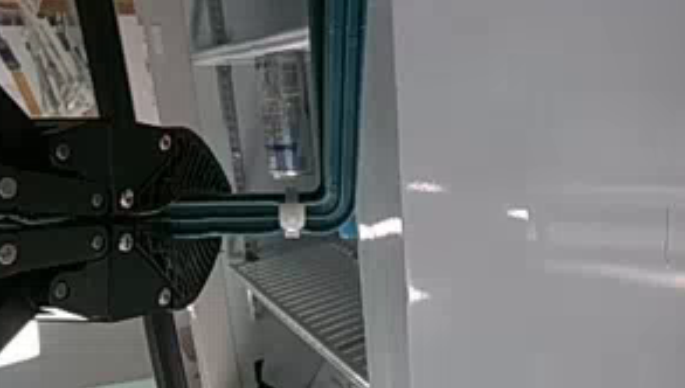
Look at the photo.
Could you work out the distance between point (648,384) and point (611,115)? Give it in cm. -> The real-world distance between point (648,384) and point (611,115) is approximately 25.4 centimeters.
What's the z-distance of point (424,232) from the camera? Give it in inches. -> From the viewpoint of this photo, point (424,232) is 9.8 inches away.
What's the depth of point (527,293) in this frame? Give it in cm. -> Along the camera's viewing axis, point (527,293) is 29.9 centimeters out.
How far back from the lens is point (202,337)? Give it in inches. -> From the viewpoint of this photo, point (202,337) is 29.2 inches away.
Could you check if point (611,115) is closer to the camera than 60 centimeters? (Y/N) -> Y
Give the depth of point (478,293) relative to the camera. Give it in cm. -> From where the picture was taken, point (478,293) is about 27.6 centimeters away.
